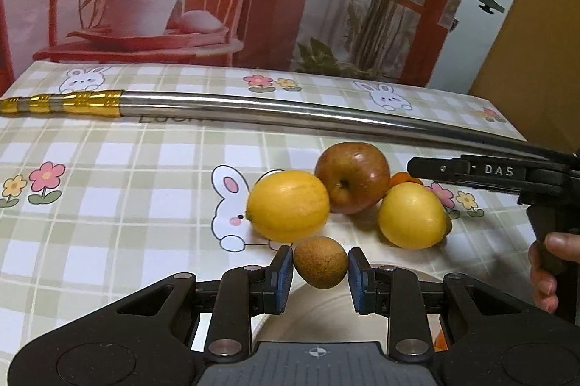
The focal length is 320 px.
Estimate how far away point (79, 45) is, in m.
0.466
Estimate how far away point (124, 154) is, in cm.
26.9
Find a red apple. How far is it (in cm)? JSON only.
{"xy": [352, 177], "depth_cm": 25.6}
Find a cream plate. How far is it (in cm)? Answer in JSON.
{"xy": [324, 317], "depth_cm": 20.6}
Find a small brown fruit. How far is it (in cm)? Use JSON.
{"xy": [320, 262], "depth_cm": 13.9}
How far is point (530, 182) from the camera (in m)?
0.183
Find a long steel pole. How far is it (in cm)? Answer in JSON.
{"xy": [282, 113], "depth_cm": 34.9}
